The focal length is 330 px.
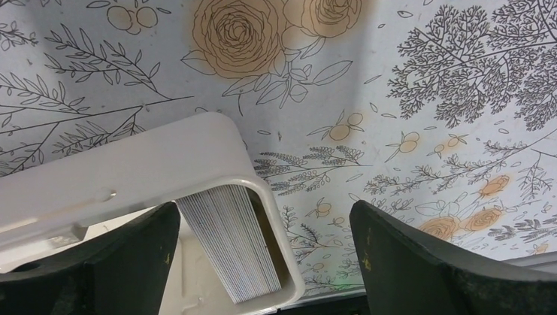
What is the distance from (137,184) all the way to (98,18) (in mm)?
69

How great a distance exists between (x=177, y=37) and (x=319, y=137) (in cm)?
9.0

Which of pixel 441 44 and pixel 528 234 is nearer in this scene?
pixel 441 44

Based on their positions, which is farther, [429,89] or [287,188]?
[287,188]

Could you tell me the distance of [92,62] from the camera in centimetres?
13.6

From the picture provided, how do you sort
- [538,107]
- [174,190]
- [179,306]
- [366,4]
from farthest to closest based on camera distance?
[538,107] > [179,306] > [366,4] > [174,190]

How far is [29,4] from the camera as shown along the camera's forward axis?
4.69 inches

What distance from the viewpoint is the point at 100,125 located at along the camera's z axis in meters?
0.15

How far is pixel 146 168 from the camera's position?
0.411ft

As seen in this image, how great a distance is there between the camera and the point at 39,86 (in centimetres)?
13.7

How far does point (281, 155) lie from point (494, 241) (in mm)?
229

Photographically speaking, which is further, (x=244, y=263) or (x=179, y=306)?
(x=179, y=306)

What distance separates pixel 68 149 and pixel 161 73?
0.210 ft

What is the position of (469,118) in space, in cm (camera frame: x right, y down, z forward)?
(11.3, -2.3, 19.6)

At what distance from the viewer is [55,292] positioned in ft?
0.20

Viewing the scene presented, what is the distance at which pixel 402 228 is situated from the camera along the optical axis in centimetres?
10.7

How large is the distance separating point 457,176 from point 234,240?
0.17 m

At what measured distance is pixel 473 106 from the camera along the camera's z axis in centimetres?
19.1

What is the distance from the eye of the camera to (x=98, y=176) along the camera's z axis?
130 mm

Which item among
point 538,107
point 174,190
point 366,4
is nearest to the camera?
point 174,190

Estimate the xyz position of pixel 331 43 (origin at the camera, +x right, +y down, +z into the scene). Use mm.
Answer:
(24, -52, 152)

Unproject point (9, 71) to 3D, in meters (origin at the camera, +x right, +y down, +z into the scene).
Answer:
(-0.113, -0.036, 0.131)

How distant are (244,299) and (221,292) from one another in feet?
0.05
